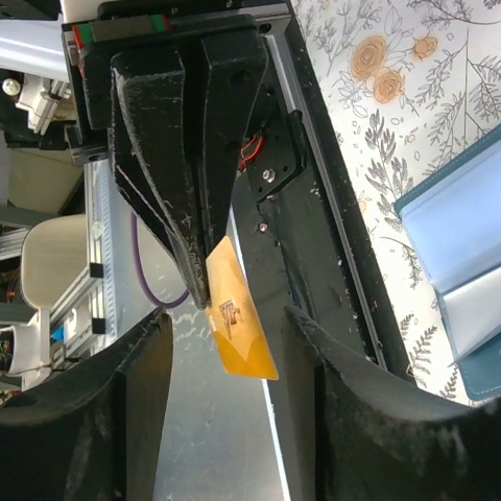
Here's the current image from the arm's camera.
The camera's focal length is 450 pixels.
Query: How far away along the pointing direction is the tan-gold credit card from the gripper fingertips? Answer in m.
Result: 0.010
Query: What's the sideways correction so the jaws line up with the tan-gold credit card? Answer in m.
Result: right by 0.003
